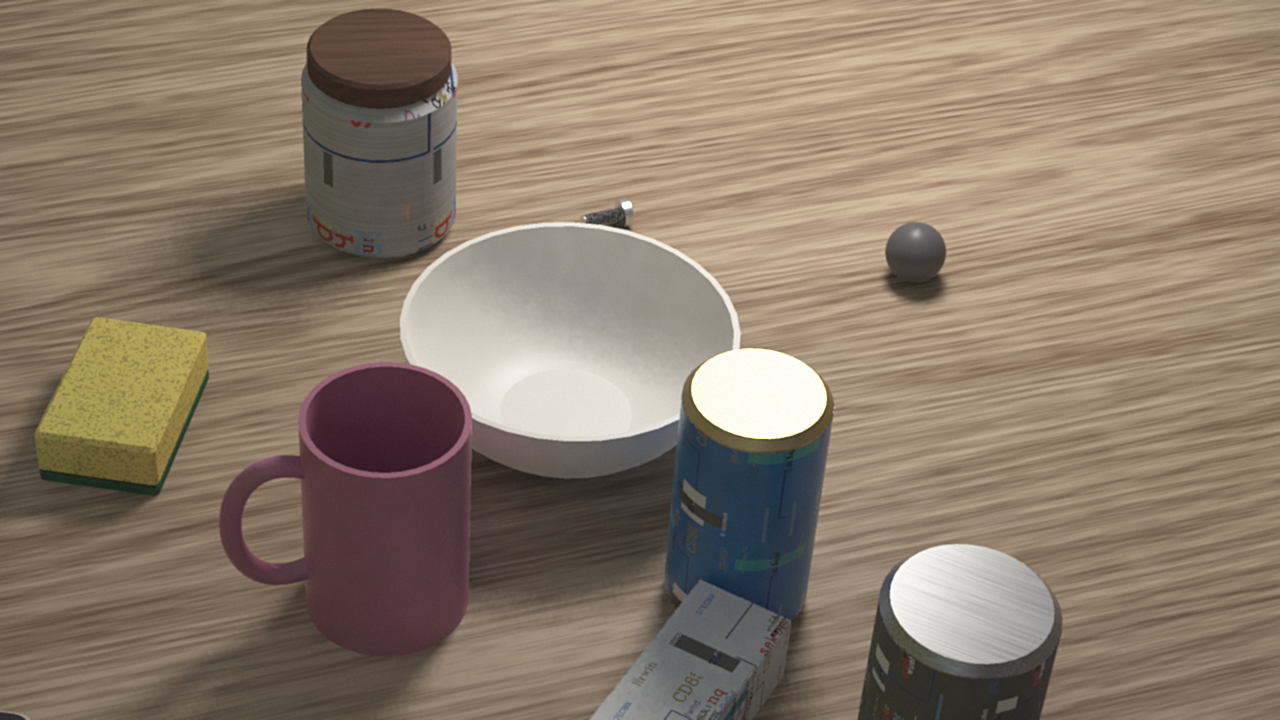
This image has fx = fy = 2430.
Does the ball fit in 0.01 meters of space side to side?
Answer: no
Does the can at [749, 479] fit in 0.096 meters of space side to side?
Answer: yes
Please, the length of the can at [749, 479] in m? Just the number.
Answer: 0.11
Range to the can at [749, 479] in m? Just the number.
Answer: 1.04
